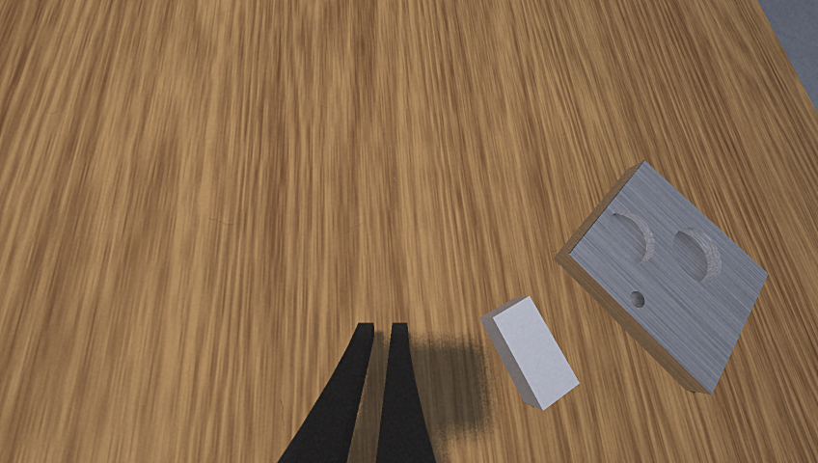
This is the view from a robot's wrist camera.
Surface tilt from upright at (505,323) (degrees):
90 degrees
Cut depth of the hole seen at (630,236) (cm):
0.6 cm
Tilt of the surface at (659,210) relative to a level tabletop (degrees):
0 degrees
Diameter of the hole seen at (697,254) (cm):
3.5 cm
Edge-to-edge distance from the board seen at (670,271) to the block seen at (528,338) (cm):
3.8 cm
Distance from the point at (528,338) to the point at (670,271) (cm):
10.6 cm
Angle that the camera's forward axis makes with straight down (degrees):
20 degrees
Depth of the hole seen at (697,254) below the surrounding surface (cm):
0.8 cm
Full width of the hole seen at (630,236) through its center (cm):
3.3 cm
